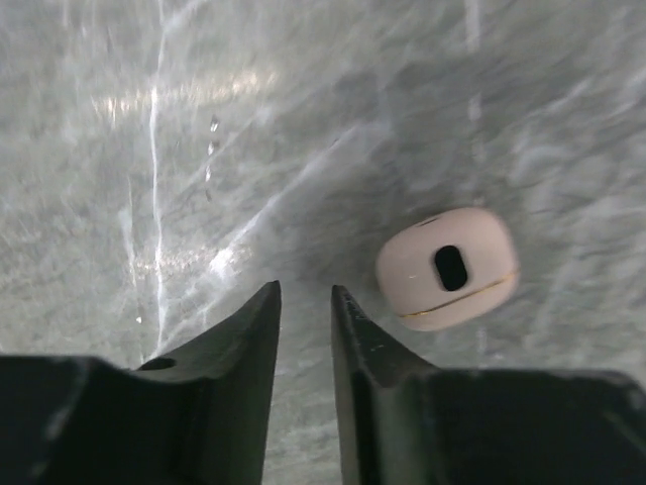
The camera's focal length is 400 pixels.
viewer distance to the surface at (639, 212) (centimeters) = 17
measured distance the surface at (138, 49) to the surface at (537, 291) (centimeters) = 19
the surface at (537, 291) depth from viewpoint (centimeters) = 18
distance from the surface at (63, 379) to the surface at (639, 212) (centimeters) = 21
